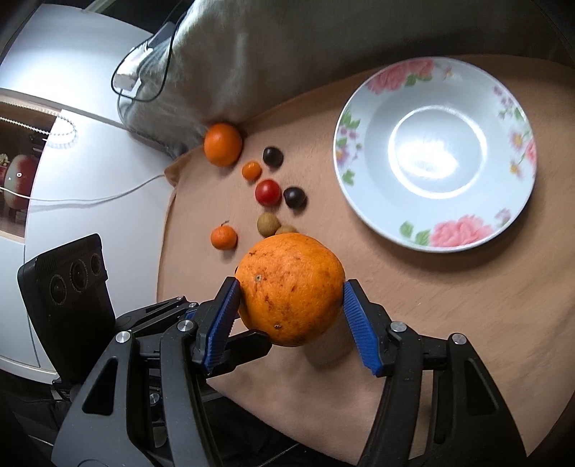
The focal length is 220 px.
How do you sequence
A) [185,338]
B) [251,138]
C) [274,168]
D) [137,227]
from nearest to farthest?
[185,338] → [274,168] → [251,138] → [137,227]

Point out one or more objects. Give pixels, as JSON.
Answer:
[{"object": "white cabinet", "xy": [54, 108]}]

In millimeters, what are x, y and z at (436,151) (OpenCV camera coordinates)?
(125, -63, 149)

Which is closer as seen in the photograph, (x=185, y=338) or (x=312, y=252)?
(x=185, y=338)

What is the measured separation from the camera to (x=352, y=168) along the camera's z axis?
0.595ft

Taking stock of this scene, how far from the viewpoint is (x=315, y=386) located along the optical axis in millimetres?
180

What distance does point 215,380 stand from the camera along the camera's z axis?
0.28 metres

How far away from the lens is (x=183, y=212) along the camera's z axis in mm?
444

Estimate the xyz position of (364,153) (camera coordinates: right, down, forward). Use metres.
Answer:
(0.067, -0.066, 0.184)

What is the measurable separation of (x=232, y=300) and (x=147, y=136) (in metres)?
0.49

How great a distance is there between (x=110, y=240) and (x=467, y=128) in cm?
61.2

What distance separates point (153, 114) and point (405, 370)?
48.5cm

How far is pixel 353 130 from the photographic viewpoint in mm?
187

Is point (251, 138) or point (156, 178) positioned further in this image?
point (156, 178)

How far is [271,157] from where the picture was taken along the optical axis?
0.27 m

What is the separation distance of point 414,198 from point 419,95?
0.343 ft

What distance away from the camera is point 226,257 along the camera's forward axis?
0.31 metres

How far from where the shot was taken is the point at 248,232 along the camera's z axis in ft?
0.95
